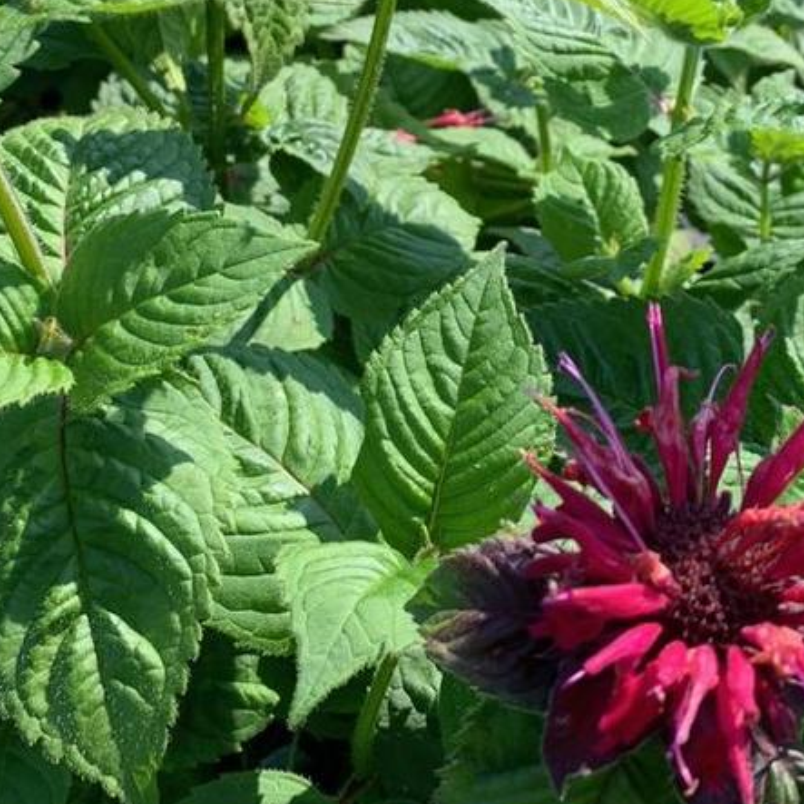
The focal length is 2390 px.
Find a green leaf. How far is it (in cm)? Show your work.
Position in the image: (82, 578)
Edge pixels: (82, 418), (86, 777)
Span in pixels = √((86 - 82)² + (777 - 418)²) = 359 px
Physical span ≈ 5.1 cm
Depth = focal length × physical span / span in pixels = 2390 × 5.1 / 359 = 34.0 cm
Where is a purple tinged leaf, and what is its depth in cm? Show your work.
Position in the image: (494, 623)
Edge pixels: (480, 545), (510, 701)
Span in pixels = √((510 - 480)² + (701 - 545)²) = 159 px
Physical span ≈ 2.1 cm
Depth = focal length × physical span / span in pixels = 2390 × 2.1 / 159 = 31.6 cm
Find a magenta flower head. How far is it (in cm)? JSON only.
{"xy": [692, 596], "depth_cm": 30.8}
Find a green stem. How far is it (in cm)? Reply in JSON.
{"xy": [387, 4], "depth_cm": 39.2}
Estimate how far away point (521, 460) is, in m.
0.34
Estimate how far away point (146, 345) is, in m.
0.34
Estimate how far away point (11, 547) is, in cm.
34.0
